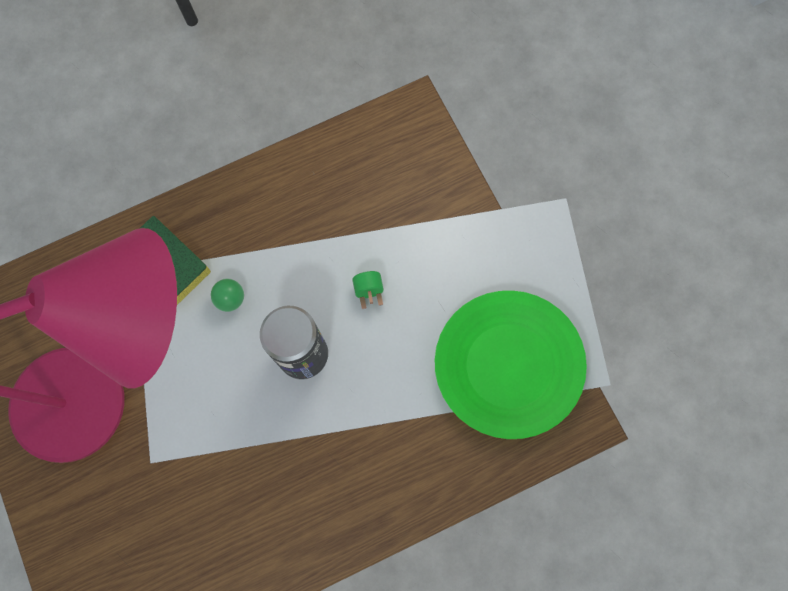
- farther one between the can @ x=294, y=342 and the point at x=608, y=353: the point at x=608, y=353
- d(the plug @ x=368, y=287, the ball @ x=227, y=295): 17.9 cm
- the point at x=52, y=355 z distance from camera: 109.5 cm
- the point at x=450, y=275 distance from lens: 111.6 cm
